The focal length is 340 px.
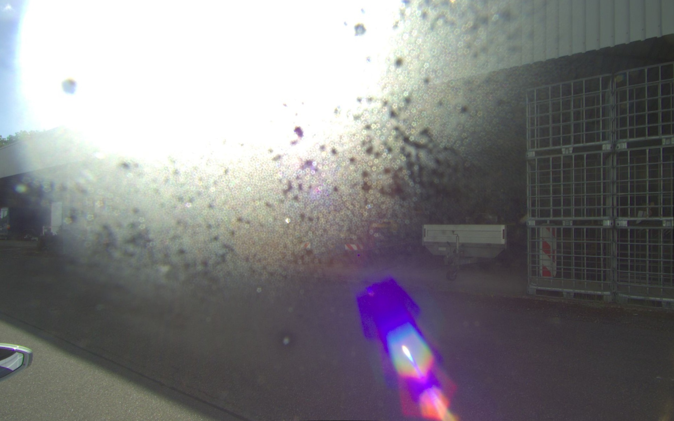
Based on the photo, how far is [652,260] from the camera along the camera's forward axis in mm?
5027

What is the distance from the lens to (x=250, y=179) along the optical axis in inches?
1074

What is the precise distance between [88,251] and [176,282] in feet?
32.7

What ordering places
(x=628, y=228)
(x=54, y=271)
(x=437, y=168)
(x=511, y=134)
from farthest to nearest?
1. (x=437, y=168)
2. (x=511, y=134)
3. (x=54, y=271)
4. (x=628, y=228)

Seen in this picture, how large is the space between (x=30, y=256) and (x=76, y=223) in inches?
115

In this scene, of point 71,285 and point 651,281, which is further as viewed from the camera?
point 71,285

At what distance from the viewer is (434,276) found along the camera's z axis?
7.90 metres

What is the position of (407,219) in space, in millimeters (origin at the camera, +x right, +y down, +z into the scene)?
(2337, 78, 11444)

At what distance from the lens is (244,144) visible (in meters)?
14.7

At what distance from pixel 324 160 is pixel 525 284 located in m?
14.7

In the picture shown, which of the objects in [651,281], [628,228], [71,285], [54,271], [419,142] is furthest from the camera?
[419,142]

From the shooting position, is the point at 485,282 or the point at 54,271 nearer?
the point at 485,282

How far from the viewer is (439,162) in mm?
19481

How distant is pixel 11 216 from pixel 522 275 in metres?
30.7

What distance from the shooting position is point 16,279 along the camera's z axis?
27.6 ft

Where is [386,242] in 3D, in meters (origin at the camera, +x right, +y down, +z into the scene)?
(1.45, 0.73, 10.16)

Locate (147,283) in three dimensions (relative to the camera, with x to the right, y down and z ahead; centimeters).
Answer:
(-423, 143, 768)

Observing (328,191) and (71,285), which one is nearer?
(71,285)

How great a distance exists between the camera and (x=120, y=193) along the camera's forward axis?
18487 mm

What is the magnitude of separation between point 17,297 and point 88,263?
504 cm

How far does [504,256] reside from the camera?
28.8 feet

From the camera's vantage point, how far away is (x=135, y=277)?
8509 mm

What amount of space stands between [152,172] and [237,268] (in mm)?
21206
